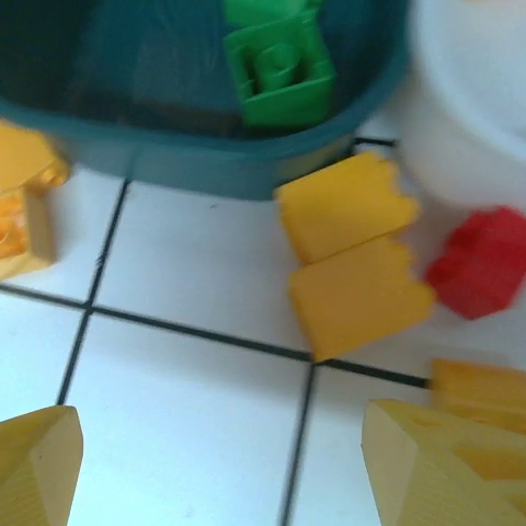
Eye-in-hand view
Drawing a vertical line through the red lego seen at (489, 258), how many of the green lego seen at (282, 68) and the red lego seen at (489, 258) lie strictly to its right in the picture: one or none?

none

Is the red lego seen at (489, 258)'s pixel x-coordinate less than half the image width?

no

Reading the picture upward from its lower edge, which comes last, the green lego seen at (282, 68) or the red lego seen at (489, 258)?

the green lego

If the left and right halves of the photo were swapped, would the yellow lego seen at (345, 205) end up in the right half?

no

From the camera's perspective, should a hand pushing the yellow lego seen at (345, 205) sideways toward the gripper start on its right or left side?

right

